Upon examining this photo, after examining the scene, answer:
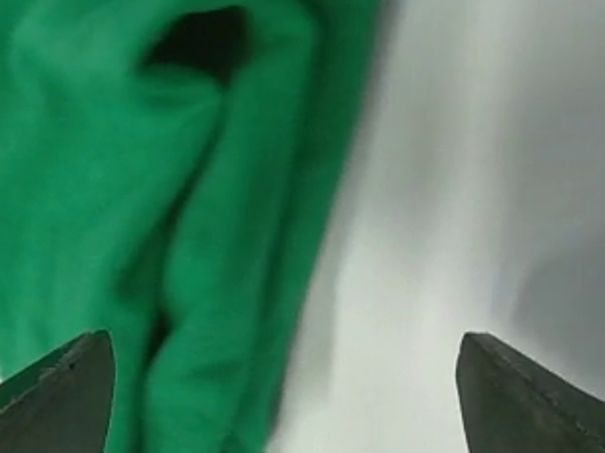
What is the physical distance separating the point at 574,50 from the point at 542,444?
7.4cm

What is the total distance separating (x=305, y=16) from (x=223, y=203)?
0.138ft

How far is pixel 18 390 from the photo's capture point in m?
0.111

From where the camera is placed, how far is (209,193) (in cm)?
16.9

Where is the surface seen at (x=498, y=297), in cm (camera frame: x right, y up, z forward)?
(4.2, -1.4, 17.3)

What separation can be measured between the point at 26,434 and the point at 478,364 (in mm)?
75

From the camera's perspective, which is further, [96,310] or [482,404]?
[96,310]

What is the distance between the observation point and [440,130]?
16.9 centimetres

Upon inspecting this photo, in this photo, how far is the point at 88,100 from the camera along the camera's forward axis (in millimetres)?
165

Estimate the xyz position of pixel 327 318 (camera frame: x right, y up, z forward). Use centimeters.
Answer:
(0.7, -2.3, 21.4)

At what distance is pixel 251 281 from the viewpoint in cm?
18.1

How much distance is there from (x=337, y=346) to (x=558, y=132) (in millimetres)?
90

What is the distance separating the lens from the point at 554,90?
0.490 feet

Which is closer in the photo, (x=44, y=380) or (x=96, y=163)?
(x=44, y=380)

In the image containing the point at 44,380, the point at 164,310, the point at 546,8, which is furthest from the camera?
the point at 164,310

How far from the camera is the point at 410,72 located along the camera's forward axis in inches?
6.62

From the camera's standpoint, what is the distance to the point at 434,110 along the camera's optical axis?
0.167 meters

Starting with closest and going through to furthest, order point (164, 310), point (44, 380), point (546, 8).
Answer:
point (44, 380) < point (546, 8) < point (164, 310)

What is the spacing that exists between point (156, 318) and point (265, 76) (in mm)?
63

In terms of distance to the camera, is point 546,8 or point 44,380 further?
point 546,8

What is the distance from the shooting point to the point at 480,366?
0.136m

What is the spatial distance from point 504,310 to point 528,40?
5.7 centimetres

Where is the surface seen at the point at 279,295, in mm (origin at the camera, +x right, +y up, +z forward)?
(-6, -16, 197)
